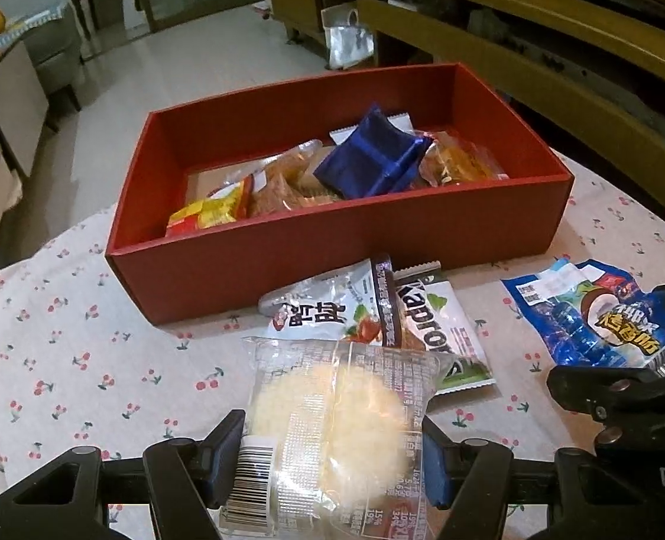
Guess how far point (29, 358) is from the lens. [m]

Somewhere near 0.265 m.

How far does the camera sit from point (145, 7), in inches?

About 80.8 in from the camera.

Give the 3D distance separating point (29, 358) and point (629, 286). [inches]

Approximately 14.8 in.

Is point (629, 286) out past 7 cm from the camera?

yes

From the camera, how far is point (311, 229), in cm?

24.1 cm, roughly.

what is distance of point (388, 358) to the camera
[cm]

Somewhere near 14.6 cm.

